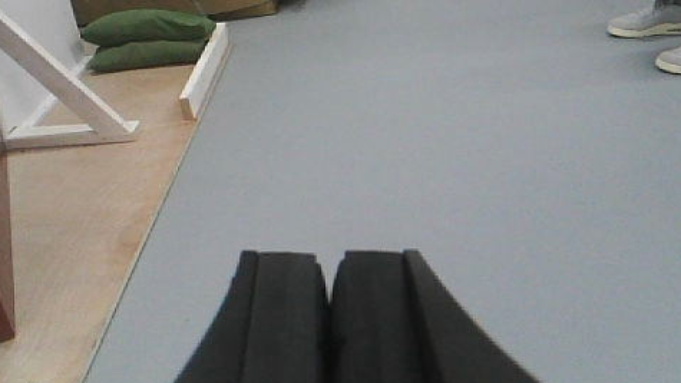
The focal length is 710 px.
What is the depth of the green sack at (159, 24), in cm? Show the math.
Actual size: about 46.6 cm
Endpoints: (82, 31), (210, 21)
Size in pixels = sqrt((210 - 82)^2 + (31 - 21)^2) = 128 px
Depth = focal length * actual size / size in pixels = 710 * 46.6 / 128 = 258.5 cm
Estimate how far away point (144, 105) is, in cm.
233.9
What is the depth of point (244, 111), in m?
2.25
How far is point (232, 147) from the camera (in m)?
2.06
